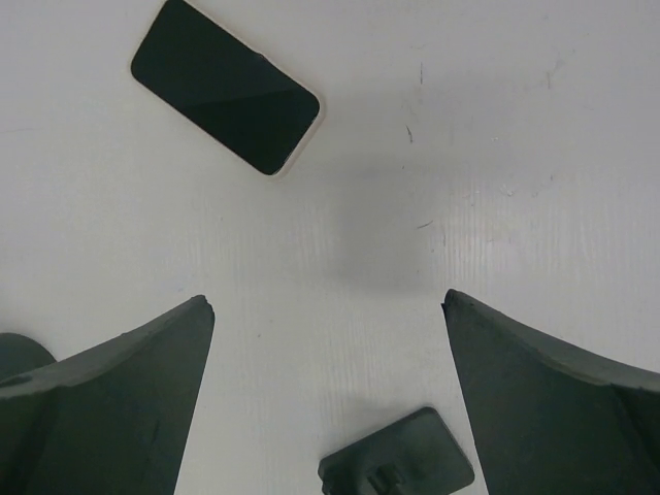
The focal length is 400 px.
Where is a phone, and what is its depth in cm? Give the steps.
Pixel: (221, 83)
Edges: (149, 31), (302, 143)
Apparent size = √((302 − 149)² + (143 − 31)²) = 190 px
True size ≈ 15.1 cm
Depth = focal length × true size ÷ apparent size = 400 × 15.1 ÷ 190 = 31.8 cm
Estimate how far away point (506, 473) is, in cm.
9.8
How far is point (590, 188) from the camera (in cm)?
28.6
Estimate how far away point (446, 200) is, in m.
0.302
